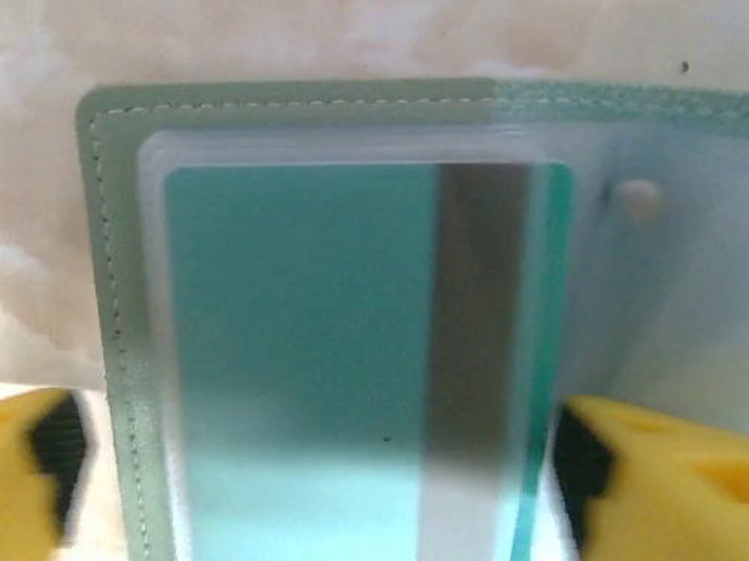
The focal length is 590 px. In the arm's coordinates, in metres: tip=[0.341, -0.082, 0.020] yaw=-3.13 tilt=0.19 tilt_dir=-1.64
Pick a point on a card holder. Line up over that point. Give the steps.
Card holder: pixel (293, 114)
Going straight down, the gripper lands at: (317, 422)
Offset right in the image ≈ -0.003 m
Offset up in the image ≈ 0.049 m
Image right, in the arm's axes = (cos(yaw), sin(yaw)) = (cos(-3.13), sin(-3.13)) = (-1.000, -0.012)
Image up, in the arm's axes = (-sin(yaw), cos(yaw)) = (0.012, -1.000)
Move = offset right * image right + offset up * image up = -0.003 * (-1.000, -0.012) + 0.049 * (0.012, -1.000) = (0.004, -0.049) m
Goal = tip + move = (0.341, -0.082) + (0.004, -0.049) = (0.345, -0.131) m
Length of the move = sqrt(0.004^2 + (-0.049)^2) = 0.049 m
Lined up before moving (within 0.02 m)? 0.049 >= 0.02, so no
